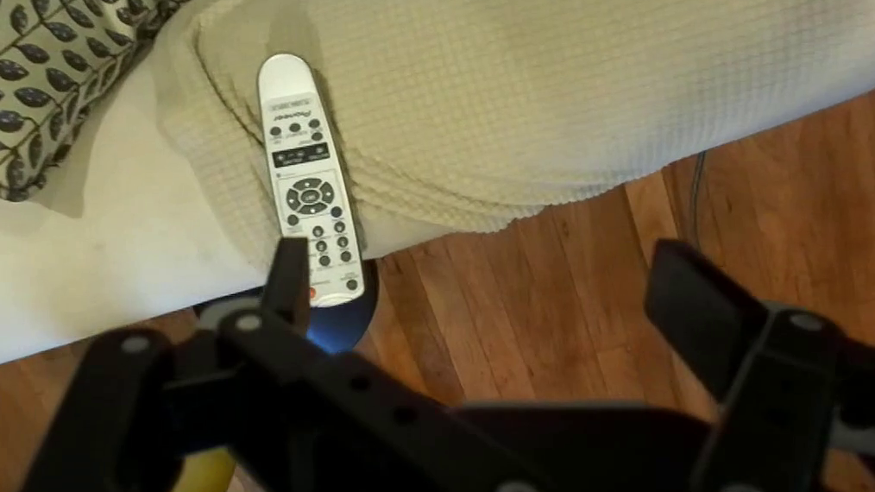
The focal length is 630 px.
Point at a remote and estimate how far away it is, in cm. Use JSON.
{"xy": [300, 146], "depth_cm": 38.5}
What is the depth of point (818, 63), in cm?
38.5
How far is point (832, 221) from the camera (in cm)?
104.0
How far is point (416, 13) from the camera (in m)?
0.399
